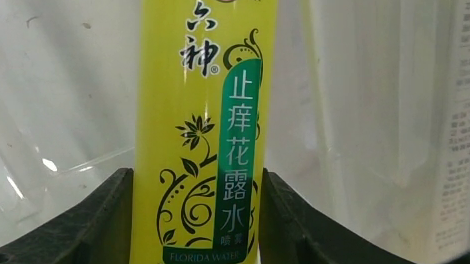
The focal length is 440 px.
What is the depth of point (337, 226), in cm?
9.5
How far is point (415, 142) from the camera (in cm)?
12.8
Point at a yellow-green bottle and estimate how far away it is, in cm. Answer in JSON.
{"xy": [207, 85], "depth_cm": 12.1}
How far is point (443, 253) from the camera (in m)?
0.152
